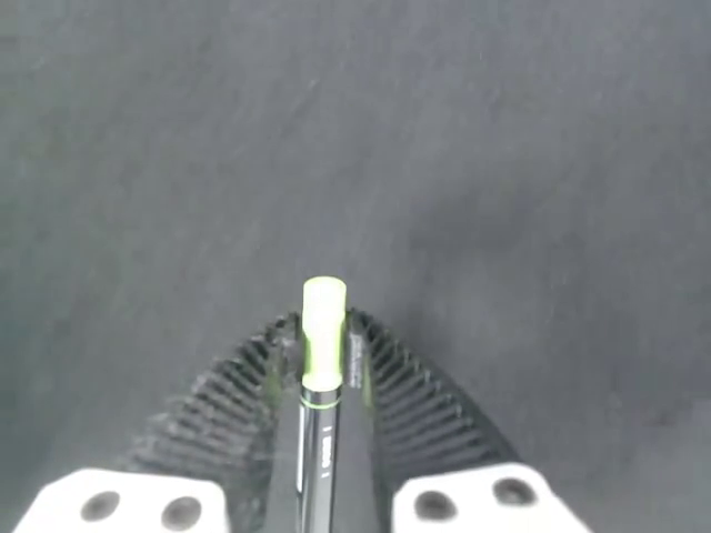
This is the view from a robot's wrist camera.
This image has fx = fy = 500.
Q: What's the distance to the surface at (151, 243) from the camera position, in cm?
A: around 15.0 centimeters
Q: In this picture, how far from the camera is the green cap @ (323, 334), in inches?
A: around 4.9 inches
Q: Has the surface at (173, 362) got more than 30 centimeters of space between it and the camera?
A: no
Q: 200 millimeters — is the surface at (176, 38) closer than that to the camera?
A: yes
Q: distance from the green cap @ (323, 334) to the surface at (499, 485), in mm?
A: around 58 millimeters
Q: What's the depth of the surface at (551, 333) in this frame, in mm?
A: around 163 millimeters
